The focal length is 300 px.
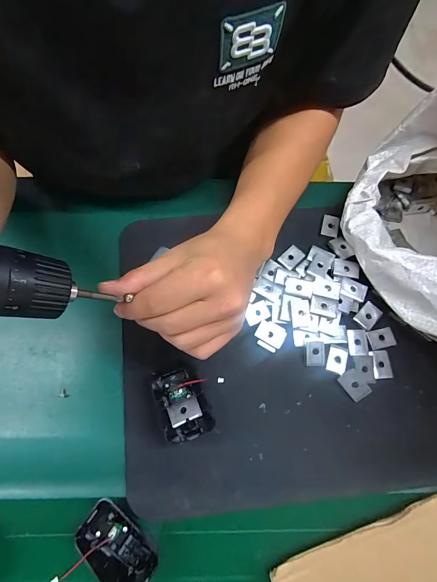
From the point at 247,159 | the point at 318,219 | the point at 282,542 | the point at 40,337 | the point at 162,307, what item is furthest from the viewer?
the point at 318,219

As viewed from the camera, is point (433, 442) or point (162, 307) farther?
point (433, 442)

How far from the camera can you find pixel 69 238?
1.042 ft

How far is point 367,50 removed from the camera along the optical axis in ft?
0.871

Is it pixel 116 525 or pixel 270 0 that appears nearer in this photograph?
pixel 270 0

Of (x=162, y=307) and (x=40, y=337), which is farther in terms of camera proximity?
(x=40, y=337)

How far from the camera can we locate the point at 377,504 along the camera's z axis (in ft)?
0.883

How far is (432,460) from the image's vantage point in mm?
292

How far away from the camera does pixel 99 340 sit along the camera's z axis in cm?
30.1

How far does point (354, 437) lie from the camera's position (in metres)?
0.292

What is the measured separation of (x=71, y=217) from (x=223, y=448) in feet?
0.939

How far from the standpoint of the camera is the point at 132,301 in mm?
202

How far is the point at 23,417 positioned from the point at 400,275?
0.389 meters

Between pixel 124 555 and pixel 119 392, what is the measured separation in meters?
0.134

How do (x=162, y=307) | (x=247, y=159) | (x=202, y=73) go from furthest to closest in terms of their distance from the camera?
(x=247, y=159)
(x=202, y=73)
(x=162, y=307)

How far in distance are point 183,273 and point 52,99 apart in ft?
0.529

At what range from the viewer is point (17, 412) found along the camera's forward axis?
0.872 ft

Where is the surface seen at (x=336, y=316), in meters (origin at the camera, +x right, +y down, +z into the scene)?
(0.120, 0.028, 0.322)

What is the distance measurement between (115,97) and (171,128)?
0.051 meters

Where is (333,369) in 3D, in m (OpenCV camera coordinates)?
(0.114, 0.081, 0.309)

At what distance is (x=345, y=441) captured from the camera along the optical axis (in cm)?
28.9

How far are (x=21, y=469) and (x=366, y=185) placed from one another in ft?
1.437

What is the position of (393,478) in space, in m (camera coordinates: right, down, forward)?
(0.157, 0.172, 0.279)
